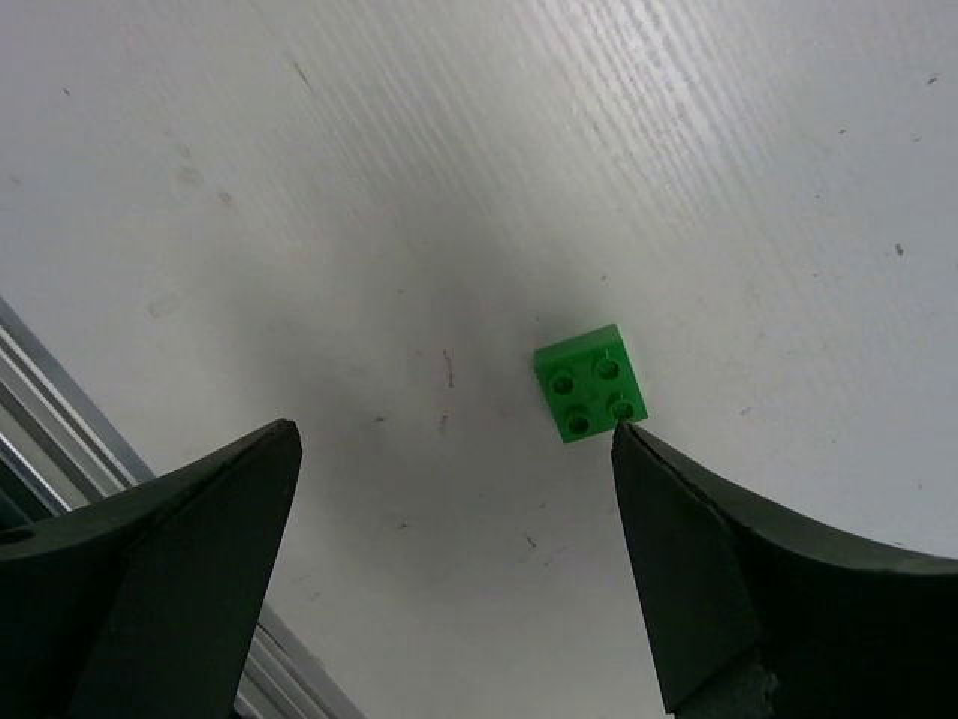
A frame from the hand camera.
Q: How broad is the green lego located at (587, 378)? Measure in inches. Tell me briefly.
A: The green lego located at (587, 378): about 1.2 inches.
